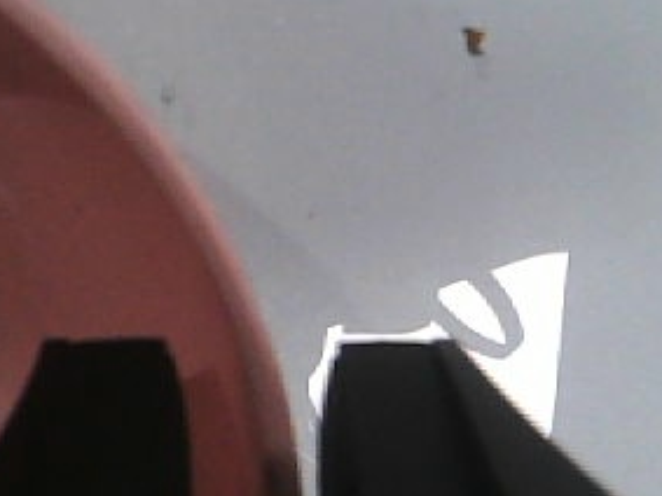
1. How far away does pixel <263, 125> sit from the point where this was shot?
161 millimeters
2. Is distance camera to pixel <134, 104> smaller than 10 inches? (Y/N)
Y
